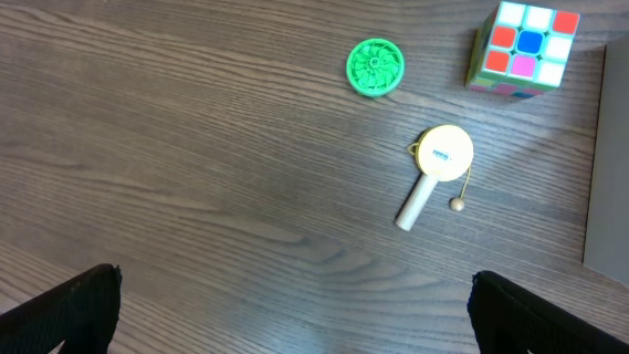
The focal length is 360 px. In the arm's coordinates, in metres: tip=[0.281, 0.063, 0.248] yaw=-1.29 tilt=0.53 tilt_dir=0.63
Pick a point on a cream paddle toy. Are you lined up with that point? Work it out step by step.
Cream paddle toy: at (437, 166)
Spot straight below the gripper: (348, 202)
Error right in the picture ≈ 0.079 m
Error up in the picture ≈ 0.036 m
Picture right, in the arm's axes = (cos(yaw), sin(yaw)) = (cos(-1.29), sin(-1.29)) = (0.277, -0.961)
Picture up, in the arm's axes = (-sin(yaw), cos(yaw)) = (0.961, 0.277)
Move = error right × picture right + error up × picture up = 0.079 × (0.277, -0.961) + 0.036 × (0.961, 0.277) = (0.056, -0.066) m
Target = tip + move = (0.281, 0.063) + (0.056, -0.066) = (0.337, -0.003) m
Length of the move = √(0.056² + (-0.066)²) = 0.087 m
Lined up (within 0.02 m)? 0.087 ≥ 0.02, so no
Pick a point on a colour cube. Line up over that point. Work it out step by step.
Colour cube: at (524, 49)
Spot straight below the gripper: (348, 202)
Error right in the picture ≈ 0.135 m
Error up in the picture ≈ 0.124 m
Picture right, in the arm's axes = (cos(yaw), sin(yaw)) = (cos(-1.29), sin(-1.29)) = (0.277, -0.961)
Picture up, in the arm's axes = (-sin(yaw), cos(yaw)) = (0.961, 0.277)
Move = error right × picture right + error up × picture up = 0.135 × (0.277, -0.961) + 0.124 × (0.961, 0.277) = (0.157, -0.095) m
Target = tip + move = (0.281, 0.063) + (0.157, -0.095) = (0.438, -0.032) m
Length of the move = √(0.157² + (-0.095)²) = 0.184 m
Already lined up (within 0.02 m)? 0.184 ≥ 0.02, so no
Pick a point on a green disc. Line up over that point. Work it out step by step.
Green disc: at (375, 66)
Spot straight below the gripper: (348, 202)
Error right in the picture ≈ 0.024 m
Error up in the picture ≈ 0.124 m
Picture right, in the arm's axes = (cos(yaw), sin(yaw)) = (cos(-1.29), sin(-1.29)) = (0.277, -0.961)
Picture up, in the arm's axes = (-sin(yaw), cos(yaw)) = (0.961, 0.277)
Move = error right × picture right + error up × picture up = 0.024 × (0.277, -0.961) + 0.124 × (0.961, 0.277) = (0.126, 0.011) m
Target = tip + move = (0.281, 0.063) + (0.126, 0.011) = (0.407, 0.074) m
Length of the move = √(0.126² + 0.011²) = 0.126 m
Already lined up (within 0.02 m)? 0.126 ≥ 0.02, so no
